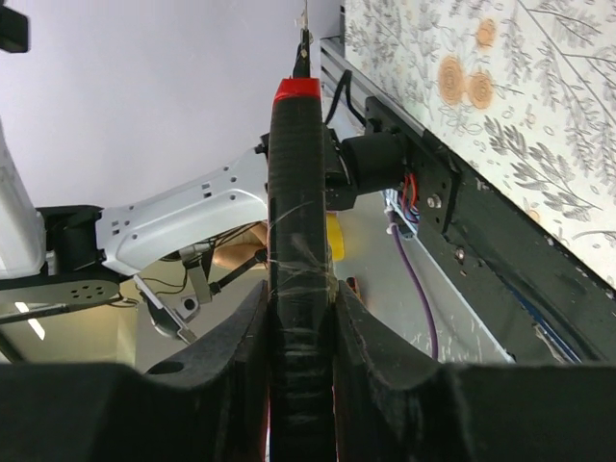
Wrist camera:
Has the point at (376, 282) got more than 110 centimetres of space between it and the camera?
No
How far back from the lens is the point at (405, 57)? Answer in a sentence.
The camera is 41.7 centimetres from the point at (405, 57).
Report the depth value at the point at (192, 235). Tell me briefly.
42.9 centimetres.
Which one is closer to the lens, the point at (589, 253) or the point at (18, 84), in this image? Tell me briefly.
Going with the point at (589, 253).
Need to know the nearer one: the point at (320, 387) or the point at (241, 411). Tell me briefly.
Closer: the point at (241, 411)
For the log: distance between the point at (192, 235) and the point at (18, 84)? Answer in a sentence.
I'd say 39.1 centimetres.
